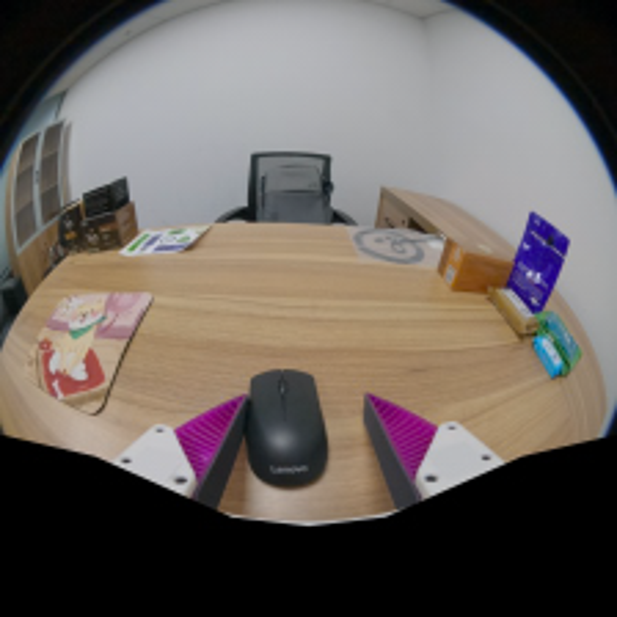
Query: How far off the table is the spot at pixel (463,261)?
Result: about 58 mm
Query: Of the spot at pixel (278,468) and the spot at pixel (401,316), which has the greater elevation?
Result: the spot at pixel (278,468)
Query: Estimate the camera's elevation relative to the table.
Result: about 193 mm
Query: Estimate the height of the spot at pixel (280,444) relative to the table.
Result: about 43 mm
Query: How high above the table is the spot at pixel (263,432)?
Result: about 42 mm
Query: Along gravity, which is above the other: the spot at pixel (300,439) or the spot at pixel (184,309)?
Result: the spot at pixel (300,439)
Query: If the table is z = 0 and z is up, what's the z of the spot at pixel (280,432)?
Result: about 45 mm
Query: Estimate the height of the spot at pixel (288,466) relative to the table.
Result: about 35 mm
